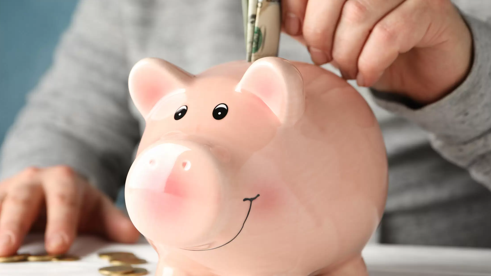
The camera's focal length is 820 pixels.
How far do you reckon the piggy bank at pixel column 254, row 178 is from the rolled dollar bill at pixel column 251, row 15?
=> Around 12.1 cm
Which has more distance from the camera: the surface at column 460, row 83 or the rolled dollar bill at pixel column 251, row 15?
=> The surface at column 460, row 83
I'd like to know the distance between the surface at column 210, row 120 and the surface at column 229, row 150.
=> Around 2.4 cm
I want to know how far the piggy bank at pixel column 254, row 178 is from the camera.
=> Around 47.7 cm
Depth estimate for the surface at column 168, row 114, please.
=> Around 51.1 cm
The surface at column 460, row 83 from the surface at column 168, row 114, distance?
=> Around 24.9 cm
